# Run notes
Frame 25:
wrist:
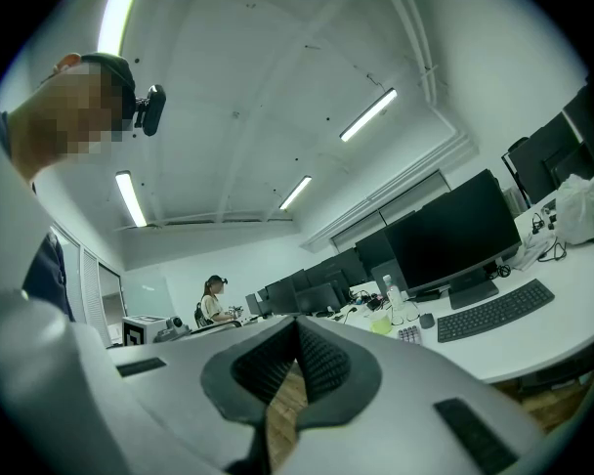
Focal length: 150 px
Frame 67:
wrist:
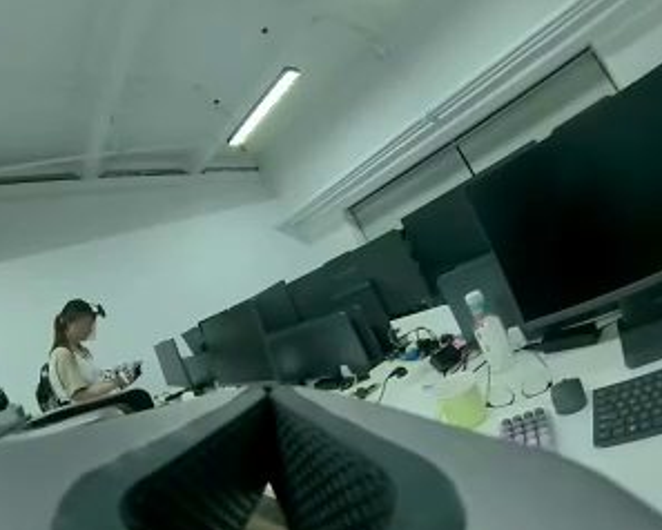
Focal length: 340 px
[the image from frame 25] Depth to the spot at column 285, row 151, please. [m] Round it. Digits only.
2.8
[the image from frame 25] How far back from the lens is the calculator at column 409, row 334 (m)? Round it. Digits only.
0.4
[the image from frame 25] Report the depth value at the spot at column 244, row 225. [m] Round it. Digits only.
4.3
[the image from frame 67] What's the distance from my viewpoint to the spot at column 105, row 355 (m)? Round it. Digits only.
2.9
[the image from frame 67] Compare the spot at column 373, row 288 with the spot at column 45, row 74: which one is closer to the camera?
spot at column 373, row 288
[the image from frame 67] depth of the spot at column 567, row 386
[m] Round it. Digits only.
0.6
